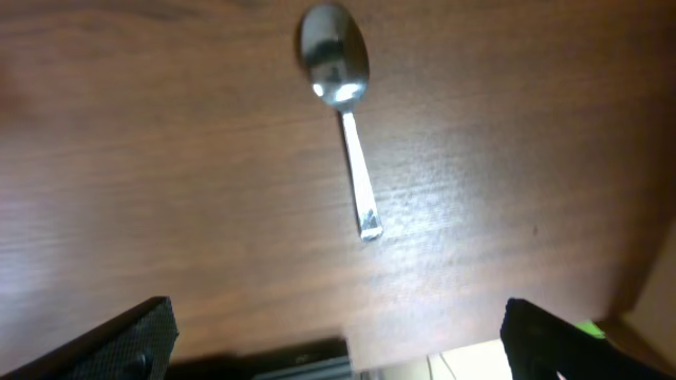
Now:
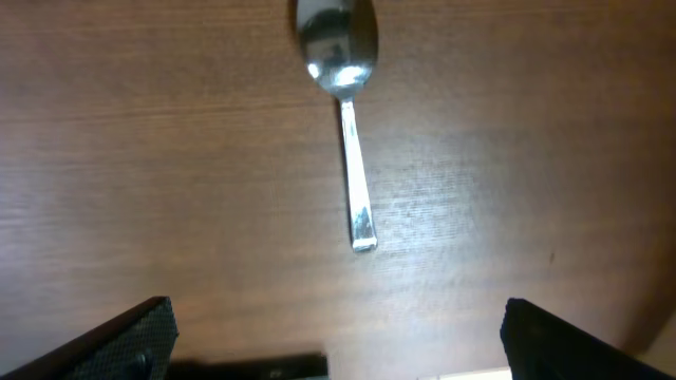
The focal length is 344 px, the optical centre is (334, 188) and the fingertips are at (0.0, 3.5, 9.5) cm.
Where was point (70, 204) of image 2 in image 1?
[99, 220]
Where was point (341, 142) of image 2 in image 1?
[345, 147]
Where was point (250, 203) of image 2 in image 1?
[268, 205]
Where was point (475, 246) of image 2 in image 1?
[467, 227]
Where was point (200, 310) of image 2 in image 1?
[229, 306]
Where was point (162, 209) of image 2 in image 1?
[188, 218]
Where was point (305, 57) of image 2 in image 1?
[311, 80]
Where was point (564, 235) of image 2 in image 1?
[543, 211]
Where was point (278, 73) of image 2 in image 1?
[289, 95]
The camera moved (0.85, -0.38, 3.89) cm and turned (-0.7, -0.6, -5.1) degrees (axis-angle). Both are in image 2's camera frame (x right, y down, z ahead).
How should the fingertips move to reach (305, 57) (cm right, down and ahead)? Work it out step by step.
In image 1: (311, 80)
Lens distortion: small
Corrected for the turn = (311, 80) rotated by (0.7, 0.6, 5.1) degrees = (324, 74)
Disparity in x = 324 - 305 = 19 px
Pixels from centre = 324 - 334 = -10 px
Depth = (focal length × move right - pixels from centre × move ahead) / disparity = (344 × 0.85 - (-10) × 3.89) / 19 = (292.4 - (-38.9)) / 19 = 331.3 / 19 = 17.4 cm
Right of the camera = (x - centre x) × depth / focal length = (305 - 334) × 17.4 / 344 = -1.5 cm
Down from the camera = (y - centre y) × depth / focal length = (57 - 188) × 17.4 / 344 = -6.6 cm
Offset = (right, down, depth) - fingertips = (-1.5, -6.6, 17.4) - (0.0, 3.5, 9.5) = (-1.5, -10.1, 7.9) cm
Between the fingers? no
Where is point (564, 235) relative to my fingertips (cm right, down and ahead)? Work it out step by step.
In image 1: (543, 211)
Lens distortion: small
Corrected for the turn = (543, 211) rotated by (0.7, 0.6, 5.1) degrees = (545, 226)
Disparity in x = 545 - 564 = -19 px
Pixels from centre = 545 - 334 = 211 px
Depth = (focal length × move right - pixels from centre × move ahead) / disparity = (344 × 0.85 - 211 × 3.89) / (-19) = (292.4 - 820.79) / (-19) = -528.39 / (-19) = 27.8 cm
Right of the camera ≈ 18.8 cm
Down from the camera ≈ 3.9 cm
Offset = (right, down, depth) - fingertips = (18.8, 3.9, 27.8) - (0.0, 3.5, 9.5) = (18.8, 0.4, 18.3) cm
Between the fingers? no
